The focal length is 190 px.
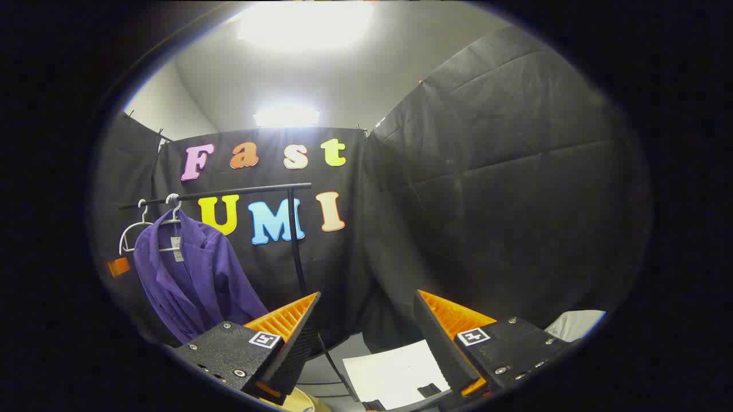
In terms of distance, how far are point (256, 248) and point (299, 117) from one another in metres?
2.95

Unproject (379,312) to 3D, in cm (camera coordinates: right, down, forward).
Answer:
(8.9, 84.0, 113.7)

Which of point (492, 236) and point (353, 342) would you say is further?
point (353, 342)

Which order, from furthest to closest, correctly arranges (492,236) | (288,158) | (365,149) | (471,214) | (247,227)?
(365,149) → (288,158) → (247,227) → (471,214) → (492,236)

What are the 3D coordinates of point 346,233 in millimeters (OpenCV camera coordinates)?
(-147, 180, 1268)

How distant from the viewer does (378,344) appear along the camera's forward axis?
99.4 cm

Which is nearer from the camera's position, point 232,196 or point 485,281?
point 485,281

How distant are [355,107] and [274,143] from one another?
2.28 m

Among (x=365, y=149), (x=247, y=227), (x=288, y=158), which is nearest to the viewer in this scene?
(x=247, y=227)

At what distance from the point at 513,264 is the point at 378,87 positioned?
9.833ft

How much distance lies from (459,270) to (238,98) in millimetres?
3338

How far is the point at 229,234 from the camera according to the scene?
94.6cm

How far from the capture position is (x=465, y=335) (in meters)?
0.06

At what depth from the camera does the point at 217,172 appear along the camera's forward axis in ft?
3.22

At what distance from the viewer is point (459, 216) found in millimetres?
599

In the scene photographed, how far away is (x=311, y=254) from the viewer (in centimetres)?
113.1

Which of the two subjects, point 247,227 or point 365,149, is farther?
point 365,149

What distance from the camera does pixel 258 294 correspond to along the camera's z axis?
2.907 feet

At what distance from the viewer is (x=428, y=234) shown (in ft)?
2.57

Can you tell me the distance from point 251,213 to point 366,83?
2522mm

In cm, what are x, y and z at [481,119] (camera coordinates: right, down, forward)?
(36.9, -33.3, 43.8)

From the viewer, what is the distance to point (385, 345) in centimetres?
95.5

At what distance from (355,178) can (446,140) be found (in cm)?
86.6
